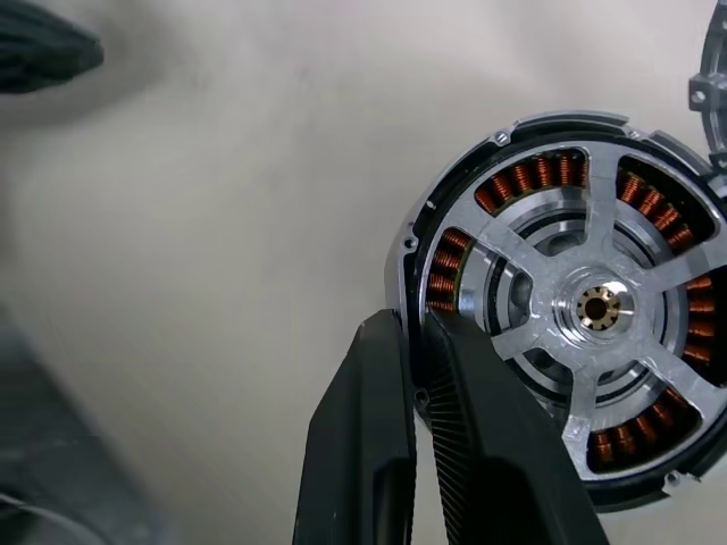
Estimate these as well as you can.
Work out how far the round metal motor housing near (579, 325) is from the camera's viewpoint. 9.3 cm
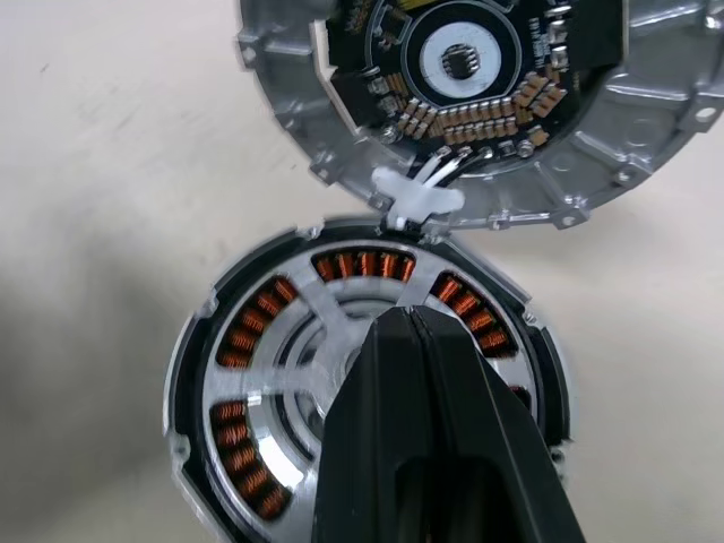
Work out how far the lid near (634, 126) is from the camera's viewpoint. 9.4 cm
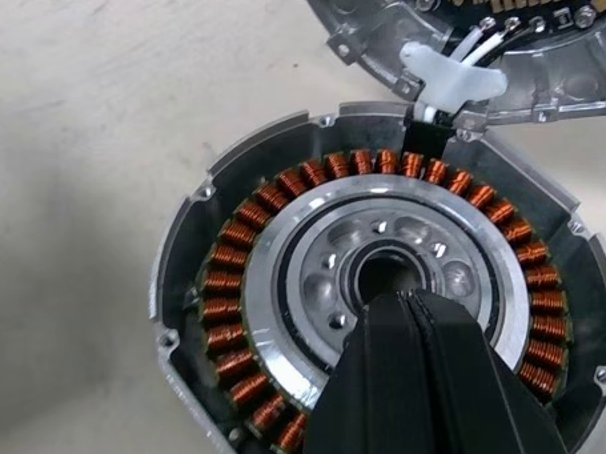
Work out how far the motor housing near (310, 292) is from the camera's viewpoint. 11.1 cm
